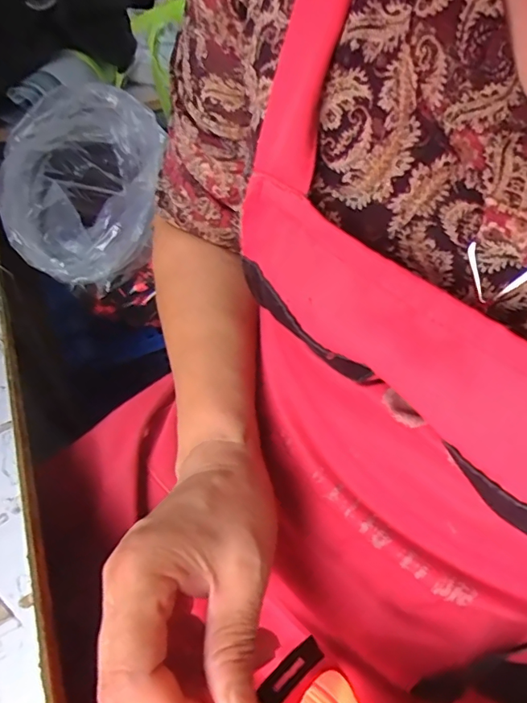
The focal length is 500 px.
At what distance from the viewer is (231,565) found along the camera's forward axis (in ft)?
0.702

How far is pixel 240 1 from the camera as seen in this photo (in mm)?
220

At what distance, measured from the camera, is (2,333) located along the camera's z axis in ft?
1.762

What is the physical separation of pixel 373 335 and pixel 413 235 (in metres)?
0.047

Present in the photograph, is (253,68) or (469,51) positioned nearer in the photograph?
(469,51)

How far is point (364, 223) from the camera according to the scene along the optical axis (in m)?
0.203

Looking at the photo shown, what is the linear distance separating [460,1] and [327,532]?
0.749ft

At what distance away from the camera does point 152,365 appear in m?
0.849

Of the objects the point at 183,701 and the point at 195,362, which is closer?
the point at 183,701

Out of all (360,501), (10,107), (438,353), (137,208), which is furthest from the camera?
(10,107)

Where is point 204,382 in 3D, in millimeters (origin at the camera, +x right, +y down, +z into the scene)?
(-35, 19, 299)

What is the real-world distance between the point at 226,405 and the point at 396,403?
98 mm

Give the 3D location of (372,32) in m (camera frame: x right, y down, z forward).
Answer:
(0.040, -0.115, 0.185)

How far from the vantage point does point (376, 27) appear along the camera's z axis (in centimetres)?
18.4

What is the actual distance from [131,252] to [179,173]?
0.351 meters

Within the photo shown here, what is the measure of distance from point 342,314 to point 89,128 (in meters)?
0.704

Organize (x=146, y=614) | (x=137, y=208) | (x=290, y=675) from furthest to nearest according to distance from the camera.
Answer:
1. (x=137, y=208)
2. (x=290, y=675)
3. (x=146, y=614)

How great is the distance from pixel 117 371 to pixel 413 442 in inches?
25.51

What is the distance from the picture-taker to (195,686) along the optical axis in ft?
0.661

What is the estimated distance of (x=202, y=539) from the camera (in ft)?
0.699

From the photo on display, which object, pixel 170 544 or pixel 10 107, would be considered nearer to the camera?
pixel 170 544

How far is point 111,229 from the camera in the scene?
0.651 meters

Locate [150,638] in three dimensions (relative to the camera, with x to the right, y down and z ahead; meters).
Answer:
(-0.043, 0.108, 0.187)
